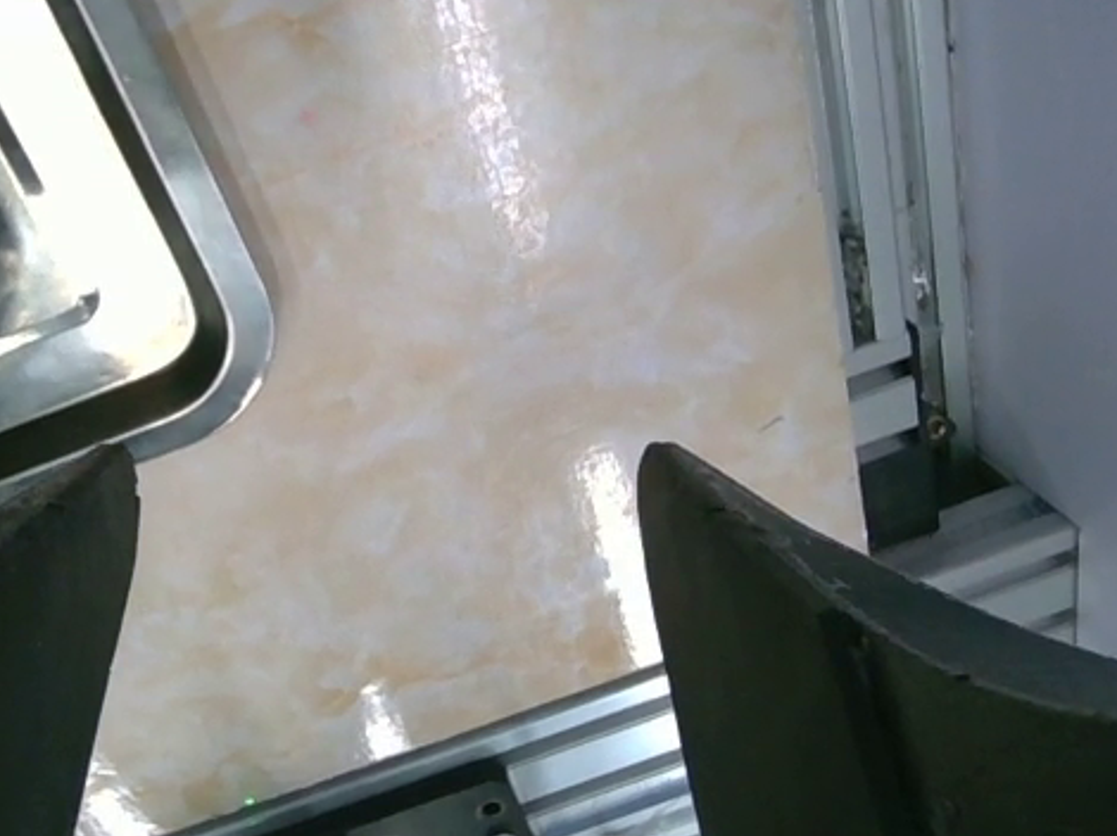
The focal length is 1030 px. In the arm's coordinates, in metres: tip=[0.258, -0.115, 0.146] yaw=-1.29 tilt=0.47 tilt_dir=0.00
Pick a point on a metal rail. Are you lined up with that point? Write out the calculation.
Metal rail: pixel (880, 212)
Where the gripper would land: (323, 188)
Gap right in the image ≈ 0.174 m
Gap up in the image ≈ -0.020 m
Image right, in the arm's axes = (cos(yaw), sin(yaw)) = (cos(-1.29), sin(-1.29)) = (0.277, -0.961)
Image up, in the arm's axes = (-sin(yaw), cos(yaw)) = (0.961, 0.277)
Move = gap right × image right + gap up × image up = 0.174 × (0.277, -0.961) + (-0.020) × (0.961, 0.277) = (0.029, -0.173) m
New position = tip + move = (0.258, -0.115) + (0.029, -0.173) = (0.287, -0.288) m
Length of the move = √(0.029² + (-0.173)²) = 0.175 m
Lined up (within 0.02 m)? 0.175 ≥ 0.02, so no
